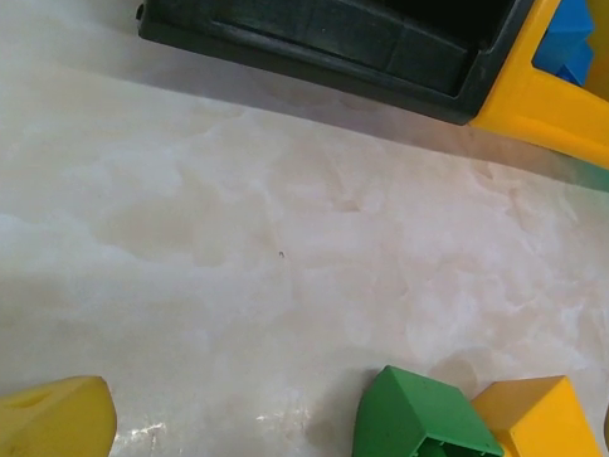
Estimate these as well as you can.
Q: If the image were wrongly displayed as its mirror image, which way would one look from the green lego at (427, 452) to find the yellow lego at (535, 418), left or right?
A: Left
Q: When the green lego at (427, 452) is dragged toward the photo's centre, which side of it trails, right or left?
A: Right
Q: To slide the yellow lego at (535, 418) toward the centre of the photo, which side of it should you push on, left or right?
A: Right
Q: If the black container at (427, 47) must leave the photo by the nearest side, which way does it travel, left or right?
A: Right
